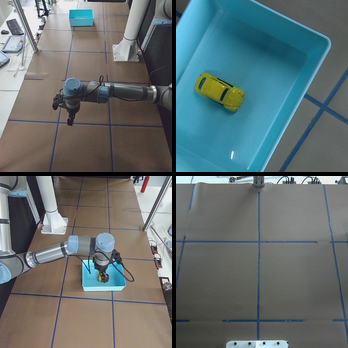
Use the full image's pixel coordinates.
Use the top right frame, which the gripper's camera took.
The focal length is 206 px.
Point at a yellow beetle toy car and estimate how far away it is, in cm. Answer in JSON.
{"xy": [219, 92], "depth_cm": 41.1}
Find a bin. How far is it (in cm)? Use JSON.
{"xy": [287, 95], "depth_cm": 43.4}
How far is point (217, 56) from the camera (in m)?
0.44
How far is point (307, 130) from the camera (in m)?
0.43
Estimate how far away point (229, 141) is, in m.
0.44
